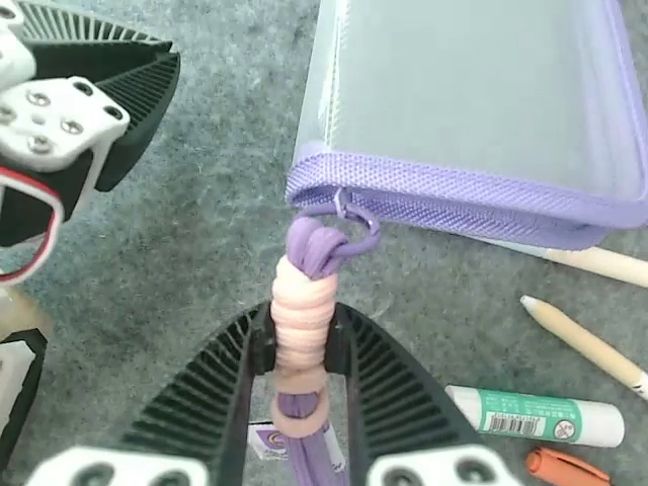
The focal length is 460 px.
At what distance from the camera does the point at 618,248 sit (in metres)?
0.24

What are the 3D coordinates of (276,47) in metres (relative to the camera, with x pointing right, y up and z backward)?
(-0.021, 0.097, -0.233)

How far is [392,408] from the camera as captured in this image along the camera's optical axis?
91 millimetres

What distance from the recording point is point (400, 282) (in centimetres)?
23.0

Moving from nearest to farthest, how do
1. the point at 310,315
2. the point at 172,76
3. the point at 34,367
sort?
the point at 310,315 < the point at 172,76 < the point at 34,367

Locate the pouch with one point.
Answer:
(466, 91)

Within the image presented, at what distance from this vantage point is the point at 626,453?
0.23m

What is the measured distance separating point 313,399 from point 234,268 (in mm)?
112

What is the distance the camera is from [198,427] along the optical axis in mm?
86

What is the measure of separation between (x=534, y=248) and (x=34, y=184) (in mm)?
210

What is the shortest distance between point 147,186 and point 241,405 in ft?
0.52

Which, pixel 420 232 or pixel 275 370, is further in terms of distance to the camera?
pixel 420 232

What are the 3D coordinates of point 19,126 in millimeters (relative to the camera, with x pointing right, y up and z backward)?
(-75, 28, -116)

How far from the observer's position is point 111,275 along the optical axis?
0.23m

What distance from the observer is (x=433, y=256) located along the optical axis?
0.760 ft

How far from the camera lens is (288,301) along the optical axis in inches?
4.80

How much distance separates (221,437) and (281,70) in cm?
19.2

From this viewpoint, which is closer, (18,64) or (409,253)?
(18,64)
